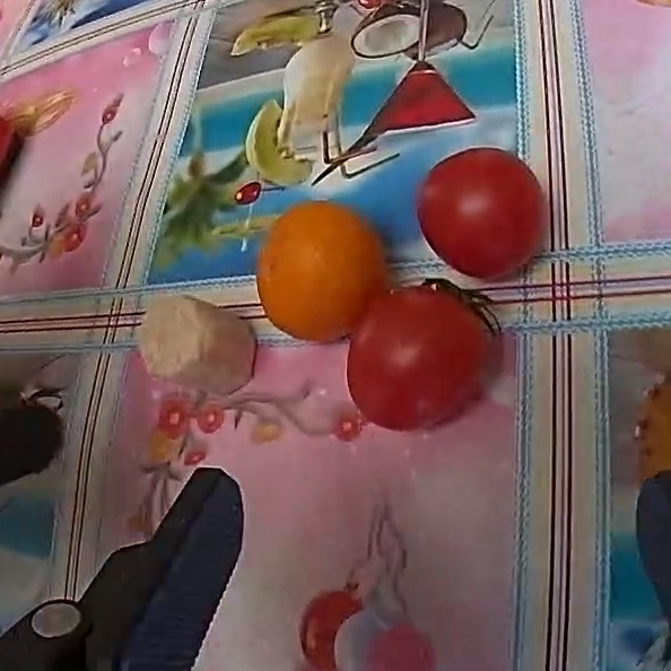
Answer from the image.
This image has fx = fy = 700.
Prompt: Does the pale beige chunk have to shift right or left so it's in the horizontal middle of the photo? Answer in JSON.
Response: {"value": "right"}

Prompt: Considering the gripper fingers open to 1 cm, is the pale beige chunk too wide to fit between them? Answer in JSON.
Response: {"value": true}

